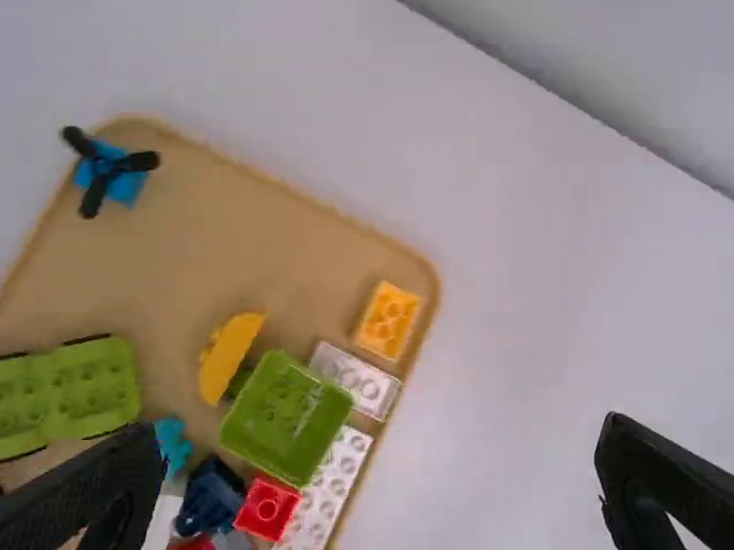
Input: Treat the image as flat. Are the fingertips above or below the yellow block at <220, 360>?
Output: Below
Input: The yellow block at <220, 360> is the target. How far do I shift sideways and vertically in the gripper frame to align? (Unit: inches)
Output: Left 3.9 inches; down 3.8 inches
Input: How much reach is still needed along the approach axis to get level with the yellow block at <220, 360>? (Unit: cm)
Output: 16.0 centimeters
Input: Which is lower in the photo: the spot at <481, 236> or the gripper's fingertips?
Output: The gripper's fingertips
